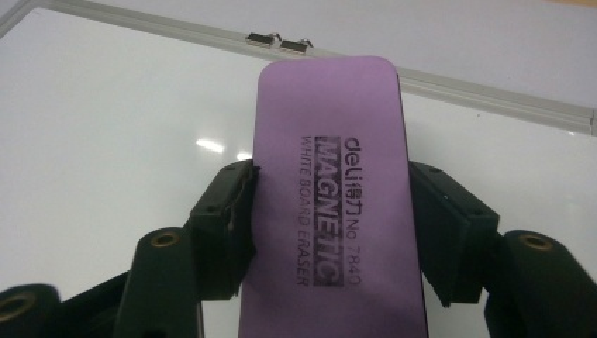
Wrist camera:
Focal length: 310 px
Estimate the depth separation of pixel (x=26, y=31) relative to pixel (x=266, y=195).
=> About 6 inches
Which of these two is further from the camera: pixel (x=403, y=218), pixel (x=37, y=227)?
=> Pixel (x=37, y=227)
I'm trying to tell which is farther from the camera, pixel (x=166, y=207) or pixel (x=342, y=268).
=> Pixel (x=166, y=207)
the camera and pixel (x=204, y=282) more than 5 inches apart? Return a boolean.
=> False
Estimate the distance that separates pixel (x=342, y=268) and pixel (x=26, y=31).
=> About 12 inches
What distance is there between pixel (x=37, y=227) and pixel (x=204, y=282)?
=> About 6 inches
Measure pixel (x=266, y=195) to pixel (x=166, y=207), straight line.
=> About 4 inches
